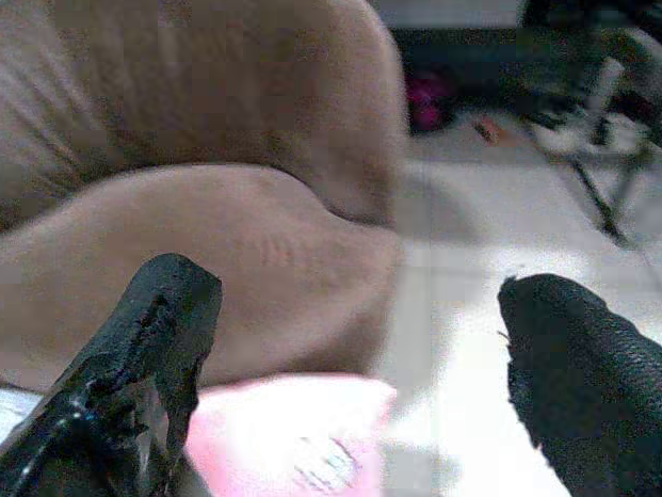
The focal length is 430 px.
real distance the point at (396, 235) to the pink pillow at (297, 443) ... 372 mm.
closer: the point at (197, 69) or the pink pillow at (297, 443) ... The pink pillow at (297, 443).
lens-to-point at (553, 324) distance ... 80 mm.
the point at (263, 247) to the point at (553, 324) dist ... 602 mm.
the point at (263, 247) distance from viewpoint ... 665 mm.
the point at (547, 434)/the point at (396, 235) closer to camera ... The point at (547, 434).
